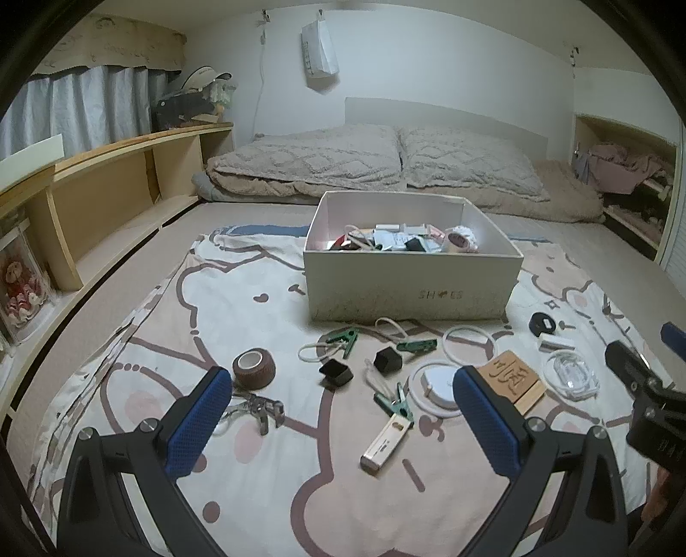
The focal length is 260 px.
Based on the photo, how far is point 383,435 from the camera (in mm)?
211

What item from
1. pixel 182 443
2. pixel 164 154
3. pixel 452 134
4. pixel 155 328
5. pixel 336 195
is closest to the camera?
pixel 182 443

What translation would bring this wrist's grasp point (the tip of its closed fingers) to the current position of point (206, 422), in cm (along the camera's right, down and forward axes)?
(-5.0, 1.4, -4.9)

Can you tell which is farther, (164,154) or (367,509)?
(164,154)

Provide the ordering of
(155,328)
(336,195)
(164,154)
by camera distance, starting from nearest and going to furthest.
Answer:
(155,328) → (336,195) → (164,154)

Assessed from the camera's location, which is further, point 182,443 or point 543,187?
point 543,187

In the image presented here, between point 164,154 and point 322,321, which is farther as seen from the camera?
point 164,154

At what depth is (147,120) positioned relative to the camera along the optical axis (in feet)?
2.38

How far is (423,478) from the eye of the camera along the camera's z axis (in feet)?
0.60

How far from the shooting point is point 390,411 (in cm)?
24.6

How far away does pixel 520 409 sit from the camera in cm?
22.2

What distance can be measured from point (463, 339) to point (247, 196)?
0.82 meters

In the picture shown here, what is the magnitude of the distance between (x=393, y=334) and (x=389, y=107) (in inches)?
44.17

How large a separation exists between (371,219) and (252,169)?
0.54 metres

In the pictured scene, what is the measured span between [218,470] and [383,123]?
4.298ft

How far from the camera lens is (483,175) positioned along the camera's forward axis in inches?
32.67

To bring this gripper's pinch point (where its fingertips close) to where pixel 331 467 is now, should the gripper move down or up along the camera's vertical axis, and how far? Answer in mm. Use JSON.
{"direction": "down", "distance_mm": 119}

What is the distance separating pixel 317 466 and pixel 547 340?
0.34 m

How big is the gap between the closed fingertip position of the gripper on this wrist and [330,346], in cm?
19.9

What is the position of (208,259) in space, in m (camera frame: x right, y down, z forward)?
(-0.260, -0.068, 0.468)

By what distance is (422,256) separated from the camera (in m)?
0.30

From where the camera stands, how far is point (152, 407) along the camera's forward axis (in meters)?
0.22

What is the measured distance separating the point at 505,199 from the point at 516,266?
2.383 feet

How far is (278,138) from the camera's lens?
974 mm

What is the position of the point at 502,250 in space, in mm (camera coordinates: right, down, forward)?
(256, -69, 355)

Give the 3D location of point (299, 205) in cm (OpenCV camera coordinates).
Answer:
(-13.9, -29.8, 84.9)

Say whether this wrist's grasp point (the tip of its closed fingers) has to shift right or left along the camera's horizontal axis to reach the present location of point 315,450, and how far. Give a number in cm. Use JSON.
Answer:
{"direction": "left", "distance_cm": 2.2}
